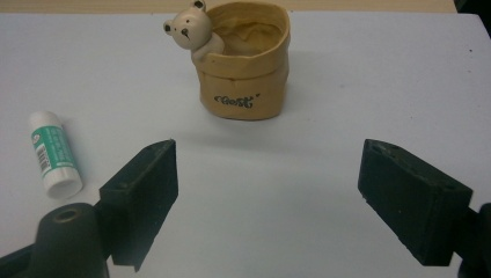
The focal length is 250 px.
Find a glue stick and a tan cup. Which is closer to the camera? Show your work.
Glue stick: pixel (61, 182), depth: about 20.2 cm
Tan cup: pixel (242, 75), depth: about 17.9 cm
Comparison: 17.9 < 20.2
Closer: tan cup
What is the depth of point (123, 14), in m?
0.378
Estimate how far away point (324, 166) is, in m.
0.200
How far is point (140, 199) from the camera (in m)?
0.069
